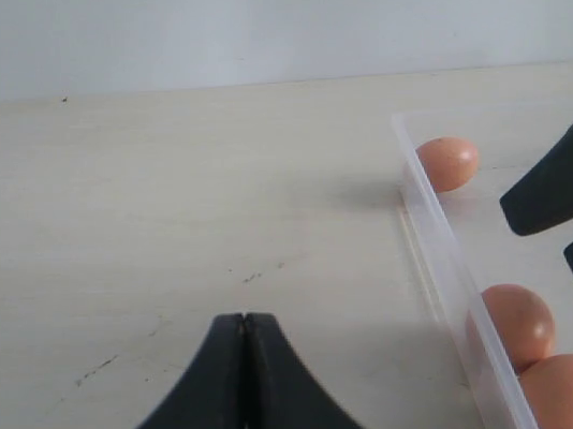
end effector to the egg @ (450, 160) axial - 29.4cm
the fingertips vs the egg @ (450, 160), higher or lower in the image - Lower
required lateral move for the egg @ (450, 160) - Right
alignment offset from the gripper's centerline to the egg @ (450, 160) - Right 16.0cm and down 3.4cm
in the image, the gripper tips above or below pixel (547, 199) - Below
